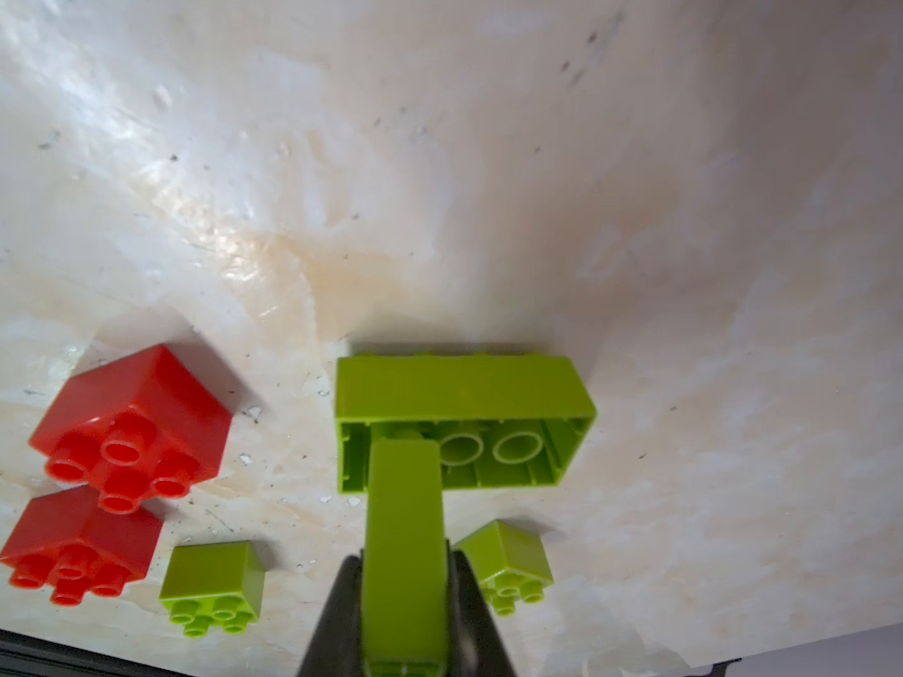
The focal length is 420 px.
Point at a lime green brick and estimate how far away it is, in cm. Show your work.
Location: (503, 412)
Edges: (337, 424), (595, 416)
Apparent size = sqrt((595 - 337)**2 + (424 - 416)**2) = 258 px
Physical size ~ 6.2 cm
Depth = focal length * physical size / apparent size = 420 * 6.2 / 258 = 10.1 cm
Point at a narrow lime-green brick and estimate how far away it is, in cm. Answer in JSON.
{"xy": [503, 551], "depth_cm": 17.5}
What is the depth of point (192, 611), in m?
0.165
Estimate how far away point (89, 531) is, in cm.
13.3
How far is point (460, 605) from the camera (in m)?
0.075
